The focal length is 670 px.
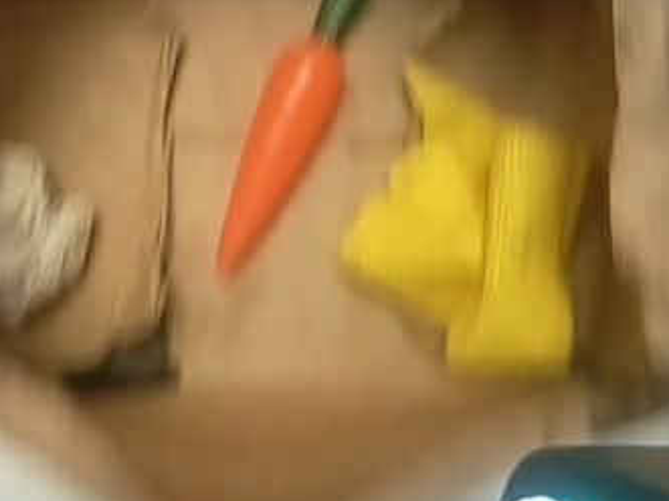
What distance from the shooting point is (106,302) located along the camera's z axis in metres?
0.27

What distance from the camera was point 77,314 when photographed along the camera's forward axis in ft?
0.88

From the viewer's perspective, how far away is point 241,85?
0.953 ft

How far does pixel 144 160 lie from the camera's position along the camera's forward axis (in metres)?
0.28

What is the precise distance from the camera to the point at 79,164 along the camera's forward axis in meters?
0.27

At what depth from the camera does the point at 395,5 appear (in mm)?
303

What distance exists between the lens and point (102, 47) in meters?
0.28

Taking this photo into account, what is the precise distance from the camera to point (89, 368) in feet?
0.88
